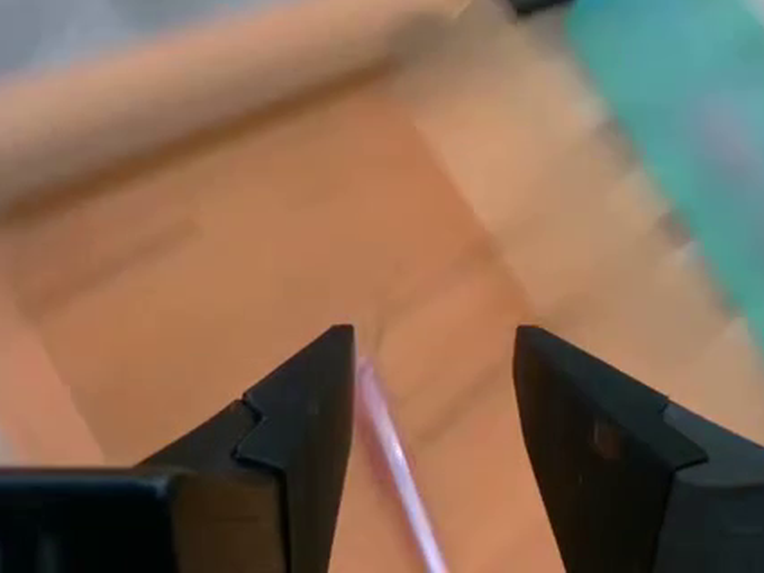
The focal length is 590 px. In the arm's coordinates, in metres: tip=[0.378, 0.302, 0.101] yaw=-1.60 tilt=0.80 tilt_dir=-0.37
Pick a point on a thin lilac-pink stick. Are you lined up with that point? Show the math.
Thin lilac-pink stick: at (391, 447)
Spot straight below the gripper: (319, 423)
Error right in the picture ≈ 0.027 m
Error up in the picture ≈ -0.007 m
Picture right, in the arm's axes = (cos(yaw), sin(yaw)) = (cos(-1.60), sin(-1.60)) = (-0.029, -1.000)
Picture up, in the arm's axes = (-sin(yaw), cos(yaw)) = (1.000, -0.029)
Move = error right · picture right + error up · picture up = 0.027 · (-0.029, -1.000) + (-0.007) · (1.000, -0.029) = (-0.008, -0.027) m
Goal = tip + move = (0.378, 0.302) + (-0.008, -0.027) = (0.370, 0.275) m
Distance to move = √((-0.008)² + (-0.027)²) = 0.028 m
Lined up (within 0.02 m)? 0.028 ≥ 0.02, so no
